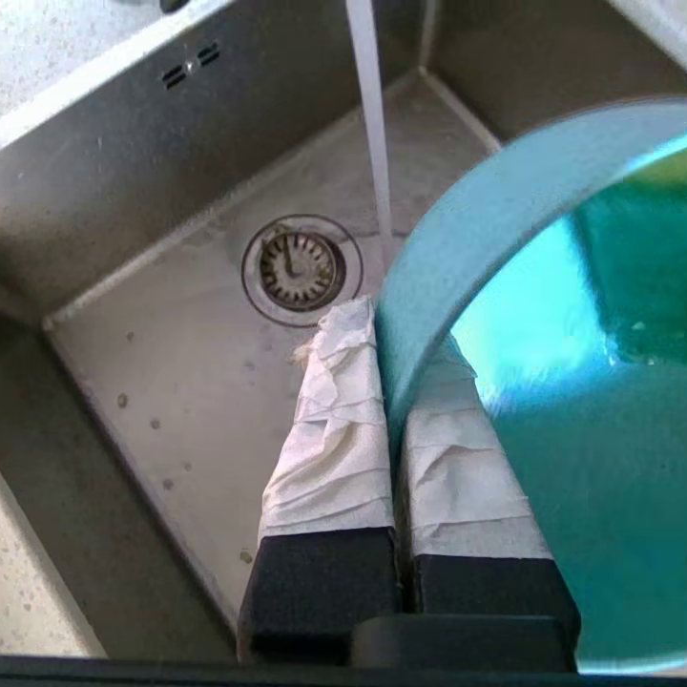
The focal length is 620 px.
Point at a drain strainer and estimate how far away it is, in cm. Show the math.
Location: (302, 268)
Opposite edges: (251, 303), (347, 234)
Apparent size = √((347 − 251)² + (303 − 234)²) = 118 px
True size ≈ 11.4 cm
Depth = focal length × true size ÷ apparent size = 620 × 11.4 ÷ 118 = 59.9 cm
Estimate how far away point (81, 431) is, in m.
0.515
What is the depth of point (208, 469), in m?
0.547
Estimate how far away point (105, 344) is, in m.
0.581
